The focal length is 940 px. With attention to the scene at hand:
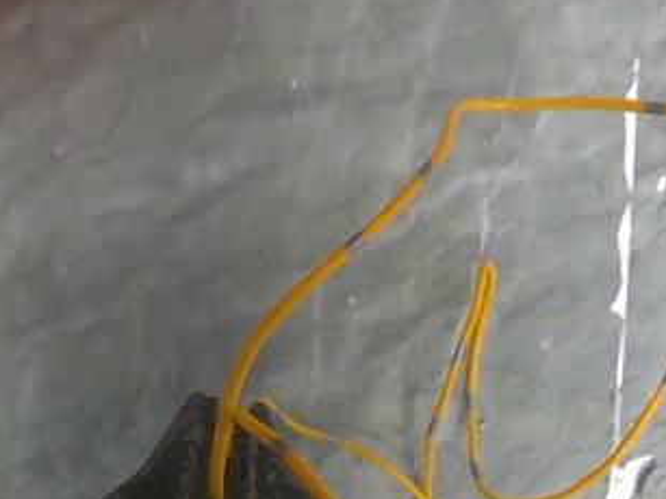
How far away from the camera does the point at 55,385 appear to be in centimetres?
14.4

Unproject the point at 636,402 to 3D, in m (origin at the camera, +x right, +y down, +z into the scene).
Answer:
(0.063, 0.032, 0.199)

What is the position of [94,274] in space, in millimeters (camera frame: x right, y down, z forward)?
(-37, 4, 143)

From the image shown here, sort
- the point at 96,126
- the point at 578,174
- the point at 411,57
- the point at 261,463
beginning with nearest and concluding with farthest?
1. the point at 261,463
2. the point at 96,126
3. the point at 411,57
4. the point at 578,174

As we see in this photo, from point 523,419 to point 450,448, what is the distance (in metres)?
0.017

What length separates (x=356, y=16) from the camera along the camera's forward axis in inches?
6.05

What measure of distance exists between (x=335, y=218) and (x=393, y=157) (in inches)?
0.57

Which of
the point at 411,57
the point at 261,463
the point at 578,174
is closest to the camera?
the point at 261,463

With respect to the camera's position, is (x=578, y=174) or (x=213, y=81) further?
(x=578, y=174)

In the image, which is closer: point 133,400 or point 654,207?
point 133,400

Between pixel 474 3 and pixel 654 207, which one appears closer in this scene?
pixel 474 3

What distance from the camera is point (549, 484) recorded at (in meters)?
0.194

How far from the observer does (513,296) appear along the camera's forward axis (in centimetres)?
17.9

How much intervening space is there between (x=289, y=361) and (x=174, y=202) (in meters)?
0.035

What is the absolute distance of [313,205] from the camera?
0.157m

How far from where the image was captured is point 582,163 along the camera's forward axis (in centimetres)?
18.0

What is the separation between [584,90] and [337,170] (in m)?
0.051

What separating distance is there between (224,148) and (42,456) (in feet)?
0.187

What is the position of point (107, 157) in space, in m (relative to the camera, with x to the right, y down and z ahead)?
(-0.034, -0.014, 0.141)

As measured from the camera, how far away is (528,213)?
17.7 cm

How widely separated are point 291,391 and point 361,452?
0.065 feet

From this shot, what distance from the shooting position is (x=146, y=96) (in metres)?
0.141

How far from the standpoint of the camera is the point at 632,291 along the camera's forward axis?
0.192 m
